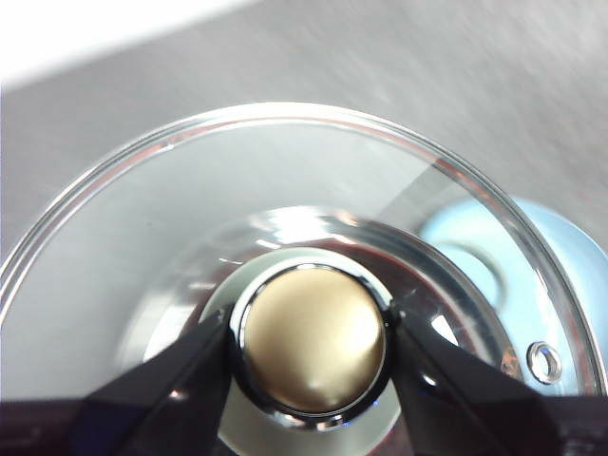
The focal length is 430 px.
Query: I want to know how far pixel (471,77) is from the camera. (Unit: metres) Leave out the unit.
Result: 0.602
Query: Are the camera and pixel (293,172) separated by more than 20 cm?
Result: yes
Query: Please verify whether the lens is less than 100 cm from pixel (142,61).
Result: yes
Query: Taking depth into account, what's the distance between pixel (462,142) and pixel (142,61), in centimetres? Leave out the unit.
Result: 44.7
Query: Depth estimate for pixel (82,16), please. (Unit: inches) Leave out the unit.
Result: 21.4
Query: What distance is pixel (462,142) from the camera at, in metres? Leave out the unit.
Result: 0.540
